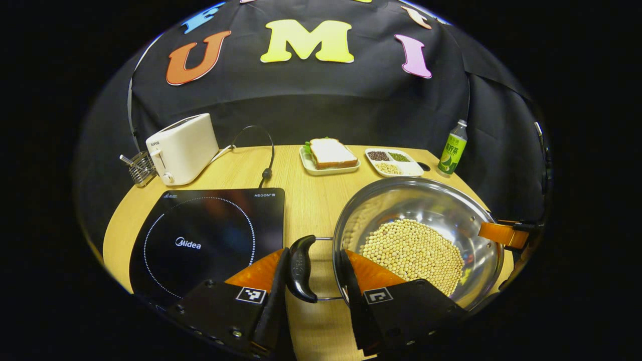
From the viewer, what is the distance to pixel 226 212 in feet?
0.647

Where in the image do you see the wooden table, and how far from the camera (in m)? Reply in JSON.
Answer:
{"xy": [310, 200], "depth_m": 0.291}

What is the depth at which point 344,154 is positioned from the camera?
0.382 m

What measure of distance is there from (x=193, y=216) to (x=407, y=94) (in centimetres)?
79.3

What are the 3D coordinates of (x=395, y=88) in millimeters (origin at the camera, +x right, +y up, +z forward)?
(307, 435, 490)

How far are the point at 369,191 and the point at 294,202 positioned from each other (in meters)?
0.140

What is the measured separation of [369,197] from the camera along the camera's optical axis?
212 mm

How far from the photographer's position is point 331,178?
35.4cm

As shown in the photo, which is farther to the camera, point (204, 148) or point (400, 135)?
point (400, 135)

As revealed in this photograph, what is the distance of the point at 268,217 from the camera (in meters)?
0.202

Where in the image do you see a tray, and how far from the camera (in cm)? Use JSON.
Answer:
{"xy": [329, 171], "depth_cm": 35.9}

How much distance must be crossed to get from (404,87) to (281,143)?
1.906 feet

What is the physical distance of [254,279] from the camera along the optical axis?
86 mm

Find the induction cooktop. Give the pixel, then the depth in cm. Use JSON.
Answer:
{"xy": [210, 235], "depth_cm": 15.9}

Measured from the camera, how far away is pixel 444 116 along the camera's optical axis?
0.501 meters

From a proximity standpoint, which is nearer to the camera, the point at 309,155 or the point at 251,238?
the point at 251,238

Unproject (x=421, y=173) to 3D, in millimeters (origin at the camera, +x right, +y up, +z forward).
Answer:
(260, 28, 353)

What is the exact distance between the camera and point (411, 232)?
0.672 ft

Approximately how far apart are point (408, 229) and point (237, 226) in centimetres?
24.3

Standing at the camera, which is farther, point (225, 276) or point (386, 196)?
point (386, 196)
